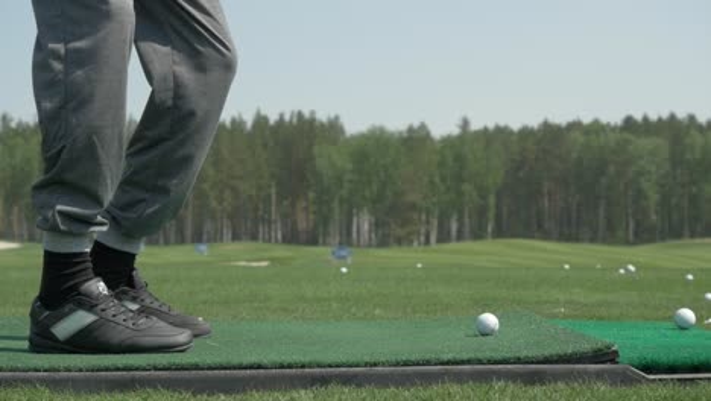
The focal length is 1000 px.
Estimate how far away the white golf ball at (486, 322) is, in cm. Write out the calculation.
Edge pixels: (487, 312), (487, 336)
Physical span ≈ 9.8 cm
Apparent span = 336 − 312 = 24 px
Distance from the camera = focal length × physical span ÷ apparent span = 1000 × 9.8 ÷ 24 = 408.3 cm
